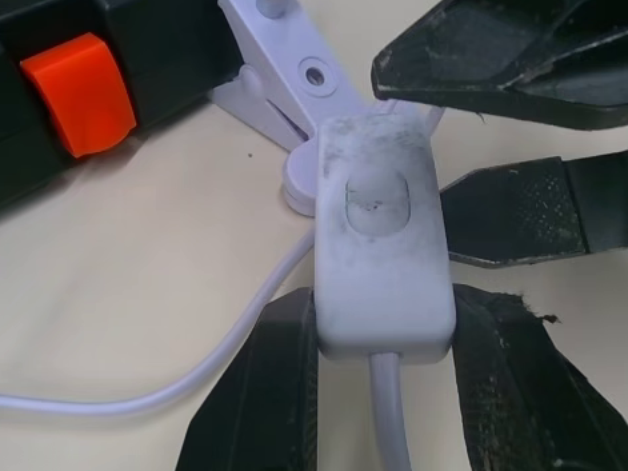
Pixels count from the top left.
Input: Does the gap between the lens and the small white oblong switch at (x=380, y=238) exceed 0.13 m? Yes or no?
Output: no
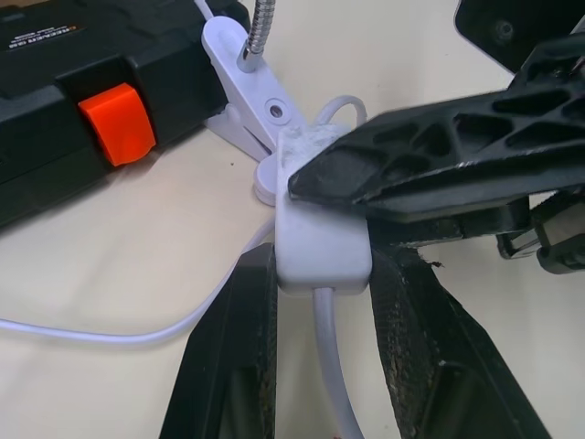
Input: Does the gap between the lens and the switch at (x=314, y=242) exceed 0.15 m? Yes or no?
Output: no
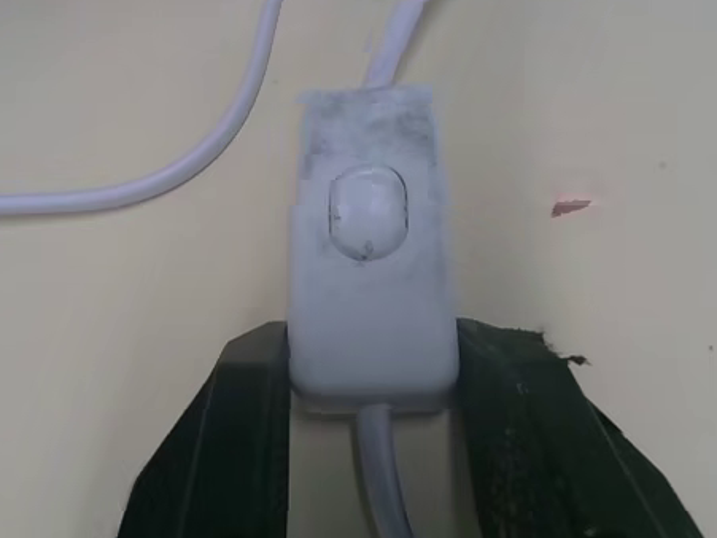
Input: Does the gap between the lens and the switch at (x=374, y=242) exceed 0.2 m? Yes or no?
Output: no
